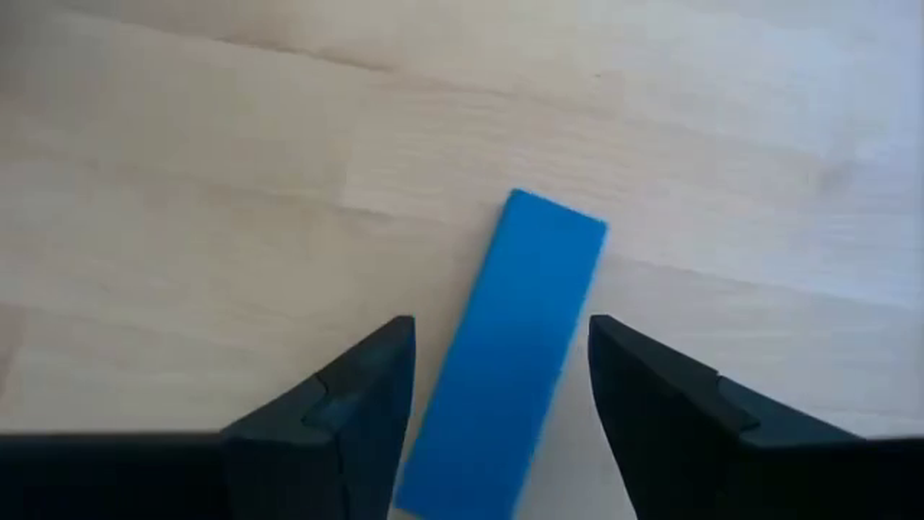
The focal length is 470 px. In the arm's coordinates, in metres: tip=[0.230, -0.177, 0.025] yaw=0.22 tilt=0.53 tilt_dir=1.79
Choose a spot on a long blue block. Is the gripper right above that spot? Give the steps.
Long blue block: at (527, 318)
Going straight down, the gripper lands at: (500, 341)
Gap right in the picture ≈ 0.008 m
Gap up in the picture ≈ 0.006 m
Picture right, in the arm's axes = (cos(yaw), sin(yaw)) = (cos(0.22), sin(0.22)) = (0.976, 0.218)
Picture up, in the arm's axes = (-sin(yaw), cos(yaw)) = (-0.218, 0.976)
Move = gap right · picture right + gap up · picture up = 0.008 · (0.976, 0.218) + 0.006 · (-0.218, 0.976) = (0.006, 0.008) m
New position = tip + move = (0.230, -0.177) + (0.006, 0.008) = (0.236, -0.169) m
Length of the move = √(0.006² + 0.008²) = 0.010 m
Lined up (within 0.02 m)? 0.010 < 0.02, so yes
